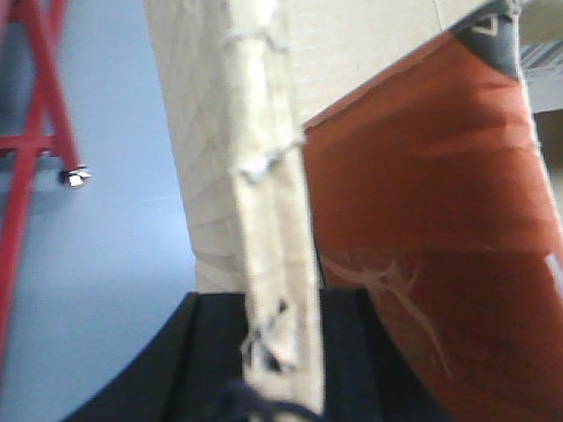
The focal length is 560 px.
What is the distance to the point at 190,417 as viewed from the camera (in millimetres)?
78

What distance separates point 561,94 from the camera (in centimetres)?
26.6

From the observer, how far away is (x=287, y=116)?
0.285 ft

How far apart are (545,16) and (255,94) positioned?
131 millimetres

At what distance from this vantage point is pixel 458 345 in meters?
0.205

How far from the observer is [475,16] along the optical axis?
0.144 metres

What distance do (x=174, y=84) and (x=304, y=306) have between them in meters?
0.103

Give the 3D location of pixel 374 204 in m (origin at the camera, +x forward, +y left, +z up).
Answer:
(0.227, -0.037, 0.003)

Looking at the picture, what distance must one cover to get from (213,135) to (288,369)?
4.9 cm

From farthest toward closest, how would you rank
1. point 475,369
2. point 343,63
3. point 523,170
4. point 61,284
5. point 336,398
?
point 61,284 > point 343,63 > point 475,369 > point 523,170 > point 336,398

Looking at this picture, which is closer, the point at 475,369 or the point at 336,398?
the point at 336,398

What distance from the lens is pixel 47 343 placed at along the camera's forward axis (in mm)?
1040

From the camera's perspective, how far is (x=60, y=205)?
1055mm

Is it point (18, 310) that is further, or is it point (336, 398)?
point (18, 310)

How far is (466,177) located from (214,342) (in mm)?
102

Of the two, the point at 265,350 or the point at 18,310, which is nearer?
the point at 265,350

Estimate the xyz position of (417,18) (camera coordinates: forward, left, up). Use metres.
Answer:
(0.300, -0.073, 0.103)

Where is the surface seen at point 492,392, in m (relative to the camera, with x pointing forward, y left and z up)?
(0.196, -0.069, -0.059)

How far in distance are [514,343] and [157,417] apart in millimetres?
129

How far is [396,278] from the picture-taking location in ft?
0.766

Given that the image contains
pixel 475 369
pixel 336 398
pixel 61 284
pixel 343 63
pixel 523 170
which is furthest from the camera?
pixel 61 284

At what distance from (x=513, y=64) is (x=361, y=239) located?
116 millimetres

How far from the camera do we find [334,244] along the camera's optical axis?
0.919 ft
